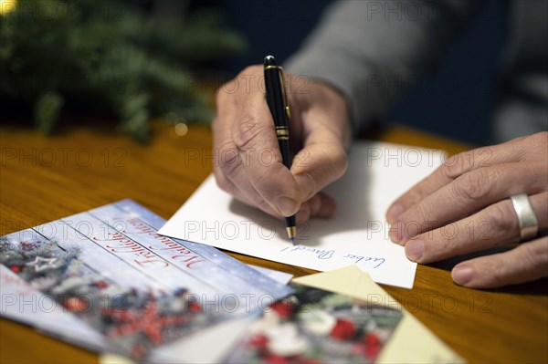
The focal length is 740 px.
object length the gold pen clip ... 1.3 inches
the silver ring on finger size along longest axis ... 1.0 inches
